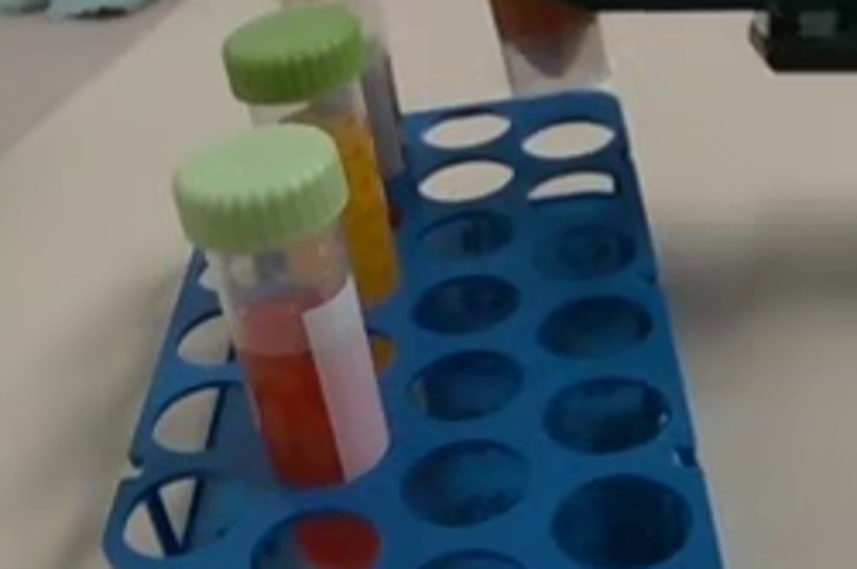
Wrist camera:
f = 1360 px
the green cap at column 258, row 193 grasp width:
0.034 metres
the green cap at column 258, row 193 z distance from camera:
0.259 metres
